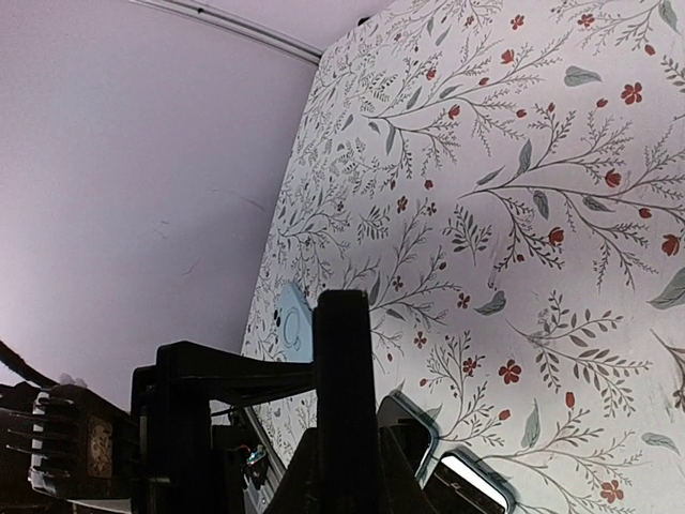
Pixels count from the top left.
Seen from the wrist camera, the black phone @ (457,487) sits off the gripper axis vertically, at 6 in down.
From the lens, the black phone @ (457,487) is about 9 in away.
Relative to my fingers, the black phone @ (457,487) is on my right.
